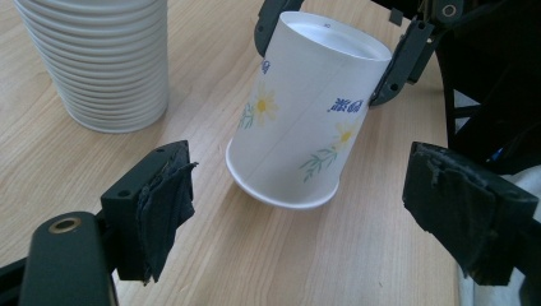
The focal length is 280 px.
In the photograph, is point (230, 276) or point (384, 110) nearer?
point (230, 276)

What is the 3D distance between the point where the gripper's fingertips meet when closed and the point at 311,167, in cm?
1.6

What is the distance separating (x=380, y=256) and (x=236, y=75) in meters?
0.19

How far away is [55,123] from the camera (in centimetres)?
18.7

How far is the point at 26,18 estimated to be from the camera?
0.13 metres

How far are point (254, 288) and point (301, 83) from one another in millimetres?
123

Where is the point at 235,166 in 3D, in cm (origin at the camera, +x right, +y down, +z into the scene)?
(-1.7, 0.7, 14.3)

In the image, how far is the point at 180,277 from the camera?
15.7cm

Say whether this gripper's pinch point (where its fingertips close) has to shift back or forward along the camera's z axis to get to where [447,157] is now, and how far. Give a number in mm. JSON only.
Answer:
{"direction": "back", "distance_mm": 27}

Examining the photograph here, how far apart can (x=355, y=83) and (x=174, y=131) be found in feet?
0.48

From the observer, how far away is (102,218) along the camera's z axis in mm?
67

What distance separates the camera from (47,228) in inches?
2.39

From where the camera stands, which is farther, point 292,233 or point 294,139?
point 292,233

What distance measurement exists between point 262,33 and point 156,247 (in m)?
0.11

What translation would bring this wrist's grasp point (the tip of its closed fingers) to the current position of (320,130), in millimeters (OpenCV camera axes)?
(11, -16, 5)

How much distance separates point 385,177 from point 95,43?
0.23 metres

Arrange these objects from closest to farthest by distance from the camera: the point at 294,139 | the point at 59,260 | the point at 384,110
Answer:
the point at 59,260
the point at 294,139
the point at 384,110

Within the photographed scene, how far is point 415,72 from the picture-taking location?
12.1 cm

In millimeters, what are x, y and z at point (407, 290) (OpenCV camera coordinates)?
(96, 96, 190)

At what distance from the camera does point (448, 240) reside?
0.270ft

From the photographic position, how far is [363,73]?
0.11 m

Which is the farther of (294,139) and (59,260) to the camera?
(294,139)

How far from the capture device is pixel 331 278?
0.590 feet

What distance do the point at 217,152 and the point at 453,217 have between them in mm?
160

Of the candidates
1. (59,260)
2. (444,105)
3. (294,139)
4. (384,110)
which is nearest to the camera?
(59,260)

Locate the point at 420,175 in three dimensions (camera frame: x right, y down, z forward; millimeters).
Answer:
(51, 8, 93)

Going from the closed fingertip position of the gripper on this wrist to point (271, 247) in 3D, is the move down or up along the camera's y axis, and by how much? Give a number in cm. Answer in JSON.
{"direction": "down", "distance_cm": 5.6}
